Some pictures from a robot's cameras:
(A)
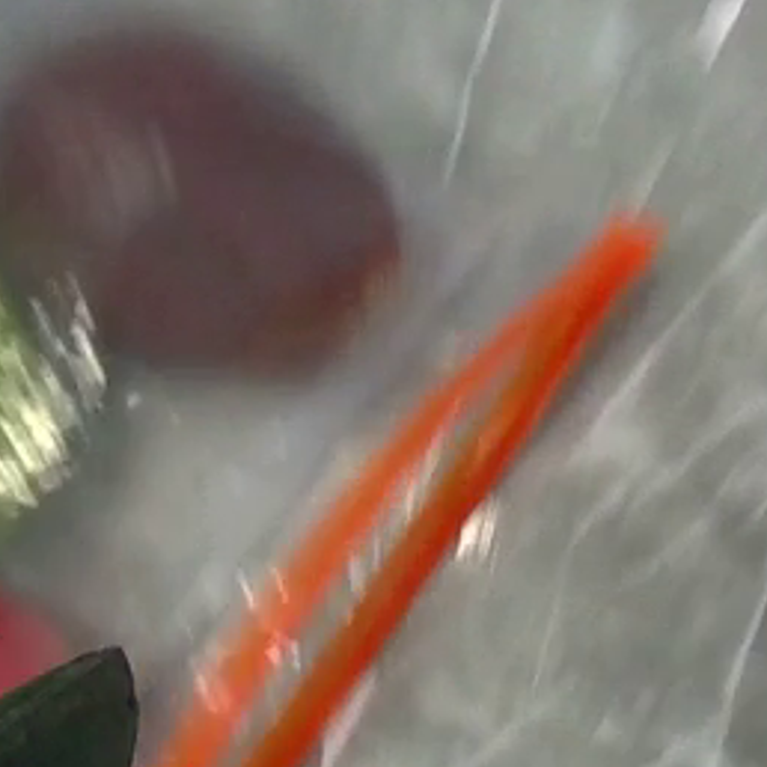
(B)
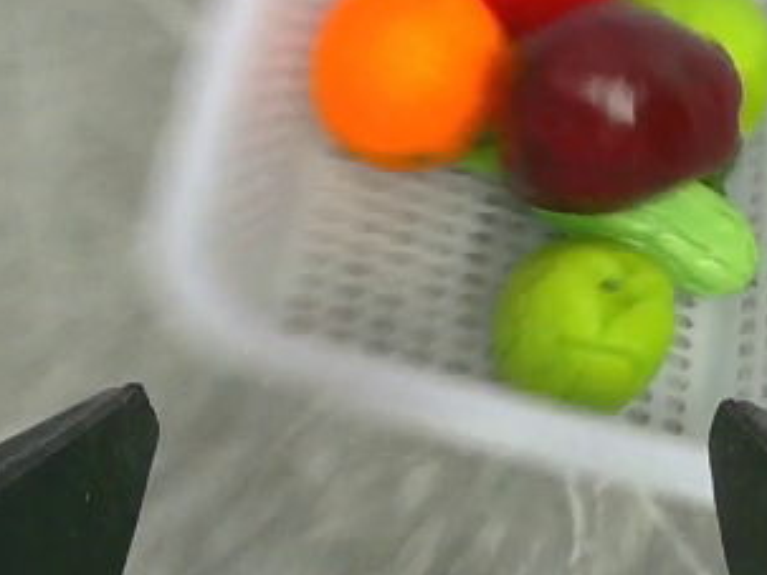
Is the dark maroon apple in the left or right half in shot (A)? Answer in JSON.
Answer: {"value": "left"}
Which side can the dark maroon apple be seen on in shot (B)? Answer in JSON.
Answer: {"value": "right"}
